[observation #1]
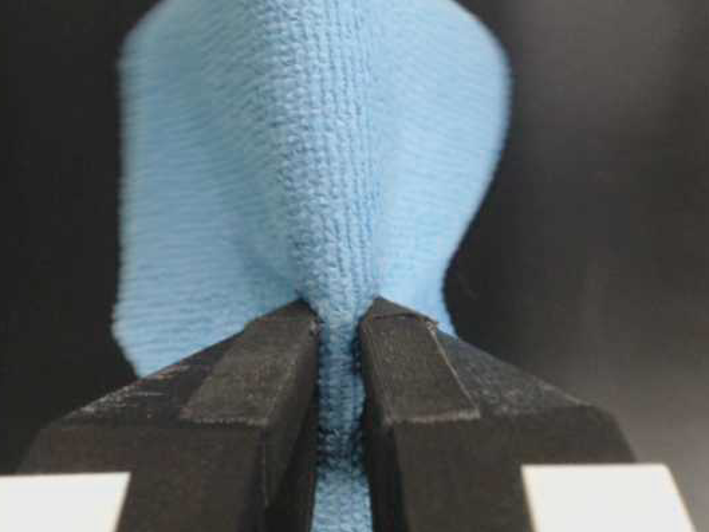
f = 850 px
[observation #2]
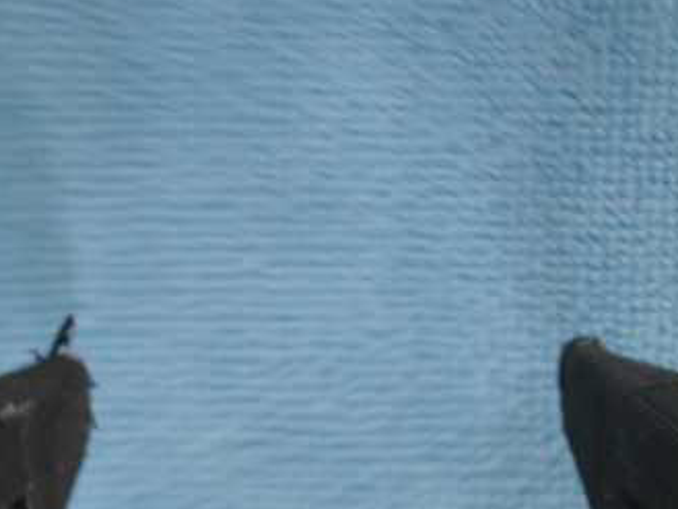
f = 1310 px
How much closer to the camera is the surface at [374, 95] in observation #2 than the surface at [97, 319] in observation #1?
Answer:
6.0 centimetres
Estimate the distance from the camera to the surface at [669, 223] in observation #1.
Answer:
about 24.5 centimetres
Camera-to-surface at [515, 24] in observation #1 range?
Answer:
about 23.5 centimetres
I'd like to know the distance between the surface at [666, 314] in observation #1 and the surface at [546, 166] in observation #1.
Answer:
about 5.6 centimetres
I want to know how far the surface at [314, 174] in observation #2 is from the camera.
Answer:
about 18.4 centimetres
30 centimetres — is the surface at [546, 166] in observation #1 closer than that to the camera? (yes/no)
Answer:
yes
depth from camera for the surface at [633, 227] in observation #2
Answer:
about 18.5 centimetres
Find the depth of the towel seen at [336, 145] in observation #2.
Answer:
about 18.3 centimetres
